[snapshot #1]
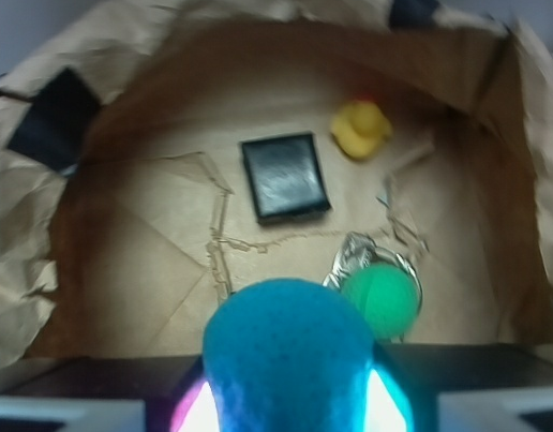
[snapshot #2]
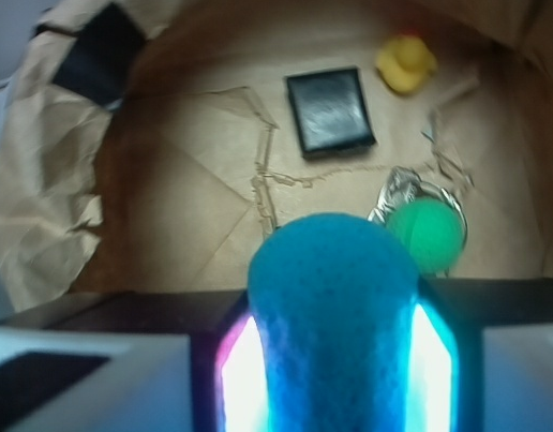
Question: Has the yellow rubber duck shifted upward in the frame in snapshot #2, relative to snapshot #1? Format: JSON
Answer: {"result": "yes"}

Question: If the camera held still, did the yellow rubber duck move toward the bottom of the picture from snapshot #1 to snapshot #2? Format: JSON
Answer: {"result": "no"}

